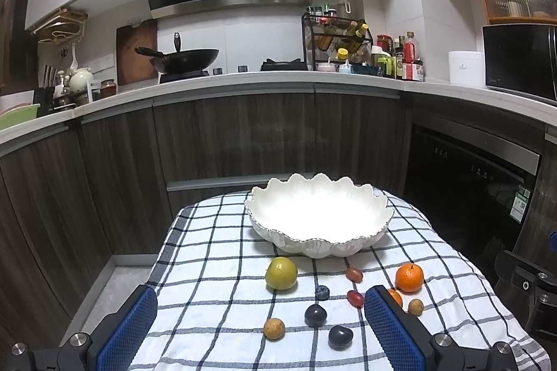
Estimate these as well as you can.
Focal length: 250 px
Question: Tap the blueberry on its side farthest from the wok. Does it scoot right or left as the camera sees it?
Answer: Left.

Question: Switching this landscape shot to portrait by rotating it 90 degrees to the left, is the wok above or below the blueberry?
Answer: Below.

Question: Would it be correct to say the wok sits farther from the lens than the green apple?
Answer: Yes.

